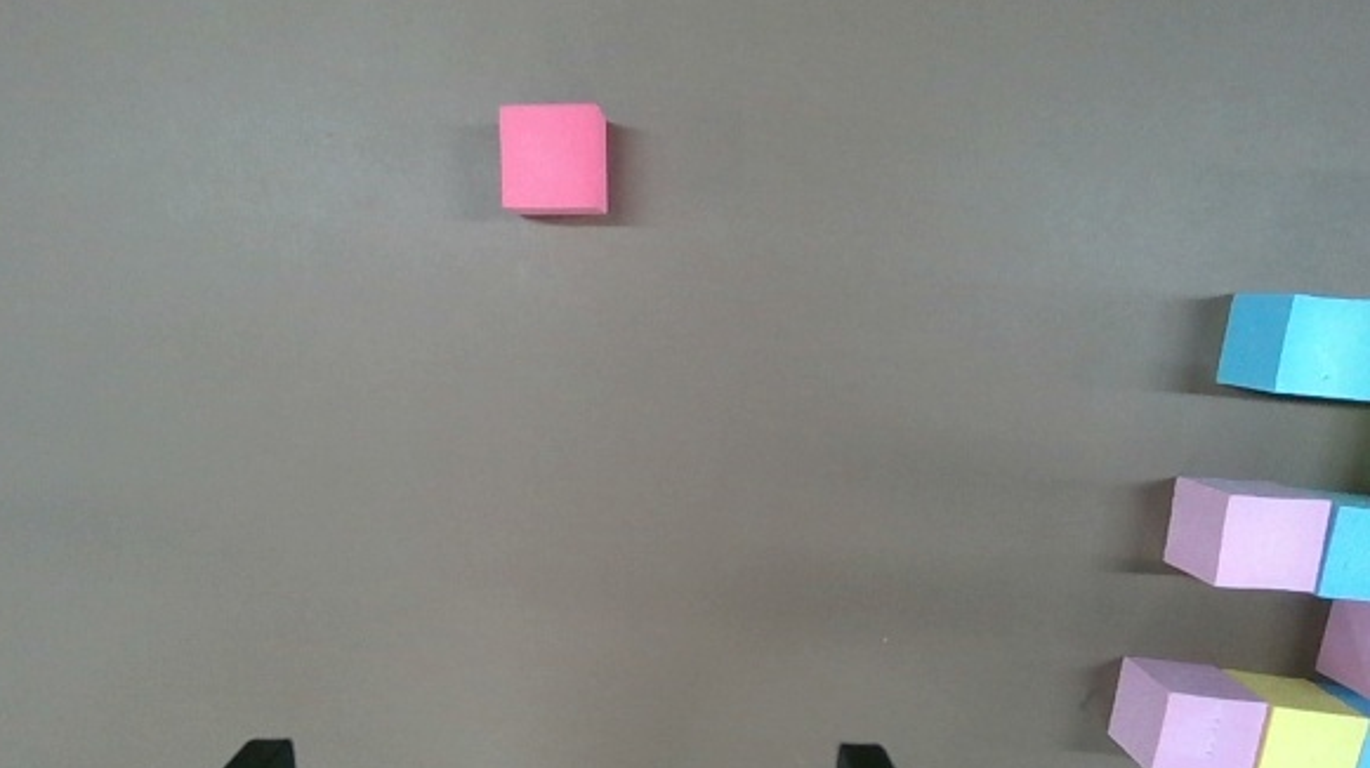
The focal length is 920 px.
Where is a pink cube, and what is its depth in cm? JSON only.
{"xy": [550, 140], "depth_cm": 54.3}
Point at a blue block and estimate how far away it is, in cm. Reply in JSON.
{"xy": [1288, 345], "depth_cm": 53.8}
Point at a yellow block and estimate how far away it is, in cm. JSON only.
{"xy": [1314, 733], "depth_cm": 58.0}
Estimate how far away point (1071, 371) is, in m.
0.61
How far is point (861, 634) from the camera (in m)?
0.65
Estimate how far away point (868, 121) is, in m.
0.59
